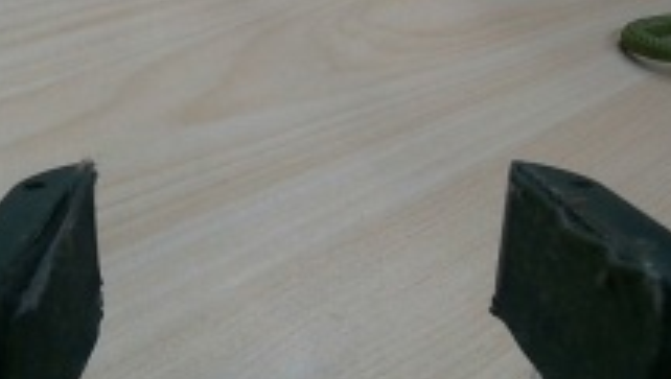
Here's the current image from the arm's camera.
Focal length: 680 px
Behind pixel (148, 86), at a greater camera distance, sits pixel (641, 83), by 69mm.
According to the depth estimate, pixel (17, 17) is 197mm from the camera.
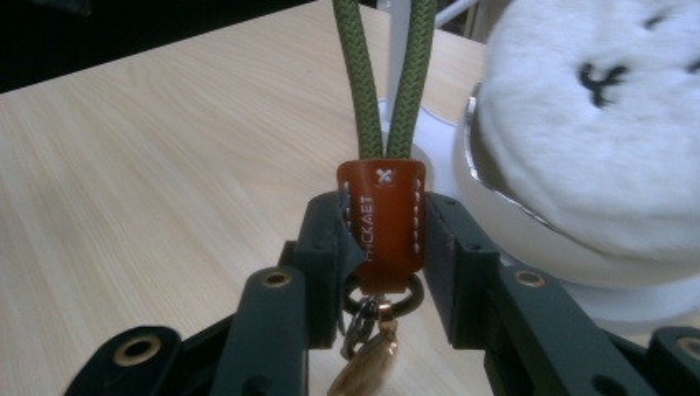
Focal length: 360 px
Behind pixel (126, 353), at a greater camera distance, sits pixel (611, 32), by 93mm.
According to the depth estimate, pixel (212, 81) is 385mm from the camera.
